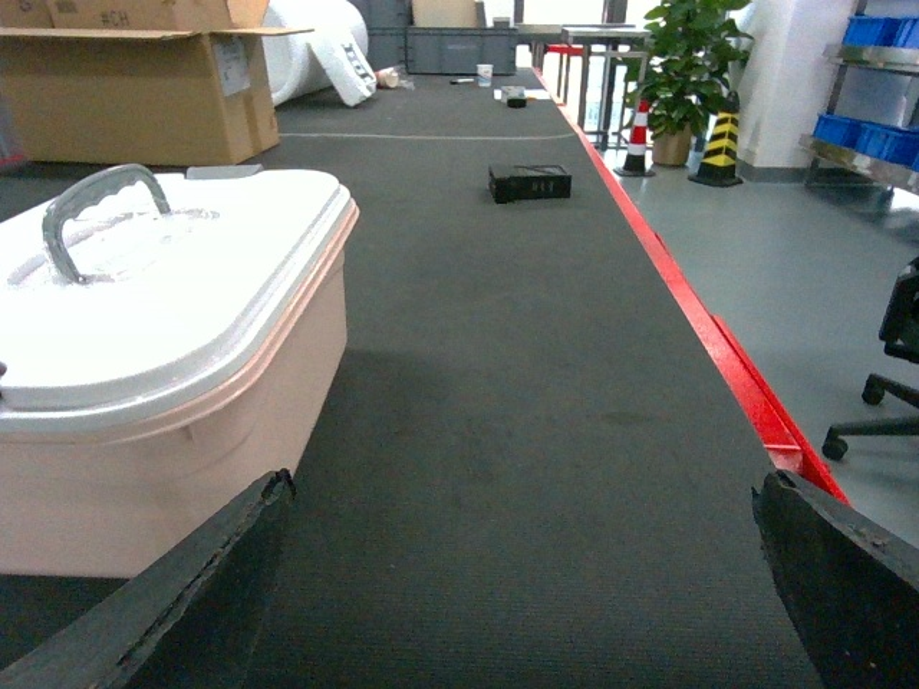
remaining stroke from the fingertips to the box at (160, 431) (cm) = 11.1
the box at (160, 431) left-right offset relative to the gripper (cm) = left 13.8
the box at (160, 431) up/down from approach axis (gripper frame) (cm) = down 7.5
